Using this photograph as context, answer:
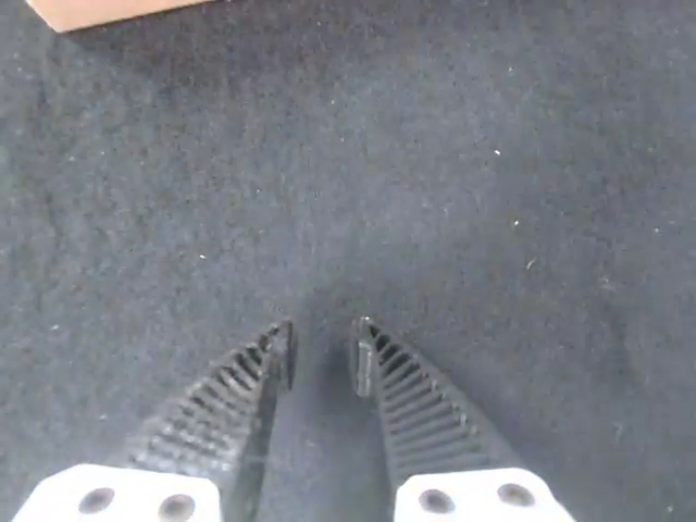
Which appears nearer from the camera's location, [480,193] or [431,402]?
[431,402]

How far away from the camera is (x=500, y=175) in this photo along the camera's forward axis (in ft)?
0.52

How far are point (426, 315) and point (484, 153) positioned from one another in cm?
5.5

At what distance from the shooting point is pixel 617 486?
0.493 ft

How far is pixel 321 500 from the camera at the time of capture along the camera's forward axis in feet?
0.49

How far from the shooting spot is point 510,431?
15.2 cm

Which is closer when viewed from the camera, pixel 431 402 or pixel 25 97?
pixel 431 402

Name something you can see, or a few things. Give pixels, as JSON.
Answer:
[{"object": "cardboard box", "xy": [81, 10]}]

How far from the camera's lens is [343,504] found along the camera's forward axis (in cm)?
15.1

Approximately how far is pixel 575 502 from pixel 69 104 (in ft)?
0.66

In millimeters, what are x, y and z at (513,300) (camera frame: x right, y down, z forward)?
(54, 14, 155)

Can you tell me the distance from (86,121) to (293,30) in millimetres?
72

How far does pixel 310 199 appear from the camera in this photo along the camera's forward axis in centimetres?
15.7

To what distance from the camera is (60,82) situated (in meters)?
0.16

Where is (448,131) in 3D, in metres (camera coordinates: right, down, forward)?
(0.034, -0.040, 0.158)

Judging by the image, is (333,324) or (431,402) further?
(333,324)

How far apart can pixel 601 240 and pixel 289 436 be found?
0.12 m

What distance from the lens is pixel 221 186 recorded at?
0.16 meters
